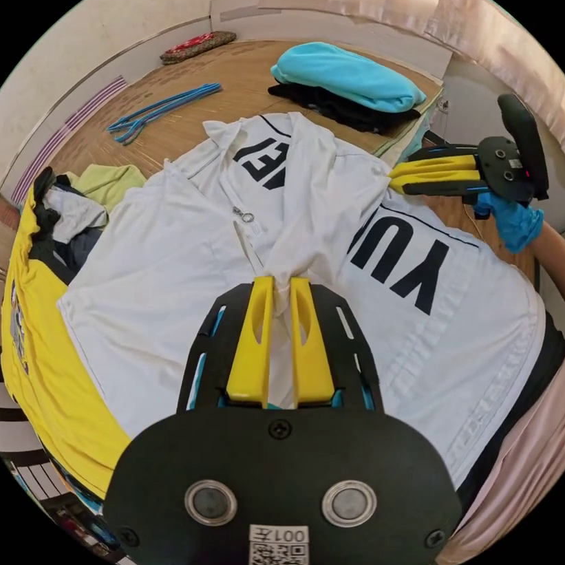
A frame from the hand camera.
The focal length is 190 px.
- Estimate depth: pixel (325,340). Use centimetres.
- I'd estimate 8.1 centimetres.
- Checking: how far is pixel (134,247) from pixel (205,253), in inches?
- I get 4.4 inches.
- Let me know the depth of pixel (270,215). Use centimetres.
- Somewhere near 22.5 centimetres.
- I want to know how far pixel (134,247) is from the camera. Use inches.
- 8.2 inches, roughly.
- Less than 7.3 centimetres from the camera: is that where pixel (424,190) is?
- no
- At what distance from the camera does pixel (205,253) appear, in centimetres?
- Approximately 19.9 centimetres.
